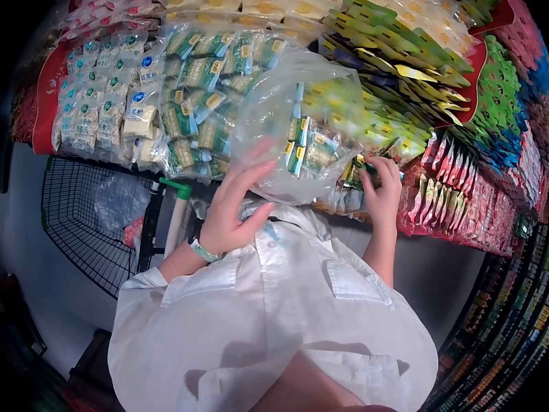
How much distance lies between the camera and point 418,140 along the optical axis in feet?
1.19

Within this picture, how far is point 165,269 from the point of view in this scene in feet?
1.03

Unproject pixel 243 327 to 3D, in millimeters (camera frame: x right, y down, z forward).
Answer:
(-31, 110, 169)

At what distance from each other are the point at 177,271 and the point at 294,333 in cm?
22.2

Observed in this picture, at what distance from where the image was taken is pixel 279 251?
0.29 metres

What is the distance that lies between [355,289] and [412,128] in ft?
1.13

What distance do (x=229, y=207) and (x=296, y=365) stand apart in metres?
0.17

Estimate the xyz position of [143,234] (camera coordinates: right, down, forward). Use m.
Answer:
(-0.593, 0.119, 0.814)

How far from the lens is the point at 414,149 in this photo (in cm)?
37.5

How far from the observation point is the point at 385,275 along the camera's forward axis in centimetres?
37.3

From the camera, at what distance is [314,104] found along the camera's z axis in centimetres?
33.4

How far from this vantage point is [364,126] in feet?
1.12

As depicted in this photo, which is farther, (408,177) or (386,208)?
(408,177)

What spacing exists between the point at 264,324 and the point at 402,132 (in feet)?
1.35

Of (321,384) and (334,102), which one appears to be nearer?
(321,384)

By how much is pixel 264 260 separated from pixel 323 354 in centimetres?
15.5

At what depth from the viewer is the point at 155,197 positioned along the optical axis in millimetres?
888

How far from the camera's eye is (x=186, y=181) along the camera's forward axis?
17.82 inches

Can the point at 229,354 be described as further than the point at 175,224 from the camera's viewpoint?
No

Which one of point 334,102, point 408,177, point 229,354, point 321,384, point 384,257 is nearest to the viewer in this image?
point 321,384

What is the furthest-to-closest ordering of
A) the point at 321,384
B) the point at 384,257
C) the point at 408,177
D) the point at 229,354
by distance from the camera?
the point at 408,177 > the point at 384,257 > the point at 229,354 > the point at 321,384

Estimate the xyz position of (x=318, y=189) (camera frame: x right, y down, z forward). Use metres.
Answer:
(0.066, -0.025, 0.313)

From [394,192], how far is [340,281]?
0.21m
